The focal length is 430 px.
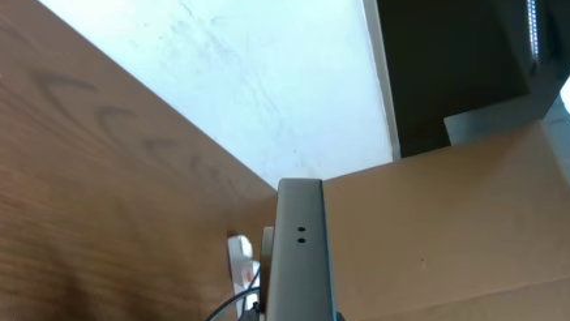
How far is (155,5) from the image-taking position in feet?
1.804

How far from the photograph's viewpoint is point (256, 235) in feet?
3.371

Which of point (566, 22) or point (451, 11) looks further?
point (566, 22)

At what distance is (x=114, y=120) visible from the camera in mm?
588

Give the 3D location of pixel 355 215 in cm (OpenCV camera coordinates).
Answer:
(20.1, 15.8, 119.2)

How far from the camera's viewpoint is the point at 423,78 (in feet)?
3.011

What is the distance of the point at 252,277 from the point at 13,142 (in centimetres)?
50.3

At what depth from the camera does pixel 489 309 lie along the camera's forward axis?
1006 mm

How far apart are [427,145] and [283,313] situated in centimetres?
116.8

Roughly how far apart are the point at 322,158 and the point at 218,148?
304mm

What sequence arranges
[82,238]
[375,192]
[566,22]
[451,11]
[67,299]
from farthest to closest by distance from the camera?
[375,192], [566,22], [451,11], [82,238], [67,299]

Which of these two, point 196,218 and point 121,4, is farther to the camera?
point 196,218

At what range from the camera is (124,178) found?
57.6cm

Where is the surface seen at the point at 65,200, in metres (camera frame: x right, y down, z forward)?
(-0.233, 0.043, 0.460)

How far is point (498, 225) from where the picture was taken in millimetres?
1056

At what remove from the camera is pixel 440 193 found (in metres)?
1.130

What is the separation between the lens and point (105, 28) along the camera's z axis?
568mm

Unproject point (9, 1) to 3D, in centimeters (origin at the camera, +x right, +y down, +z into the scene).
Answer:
(-29.1, -16.7, 46.9)

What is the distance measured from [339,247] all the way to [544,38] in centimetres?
70.3

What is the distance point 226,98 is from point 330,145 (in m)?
0.362

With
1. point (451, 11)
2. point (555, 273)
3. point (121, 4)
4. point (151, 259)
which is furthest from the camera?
point (555, 273)

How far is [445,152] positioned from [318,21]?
2.250ft
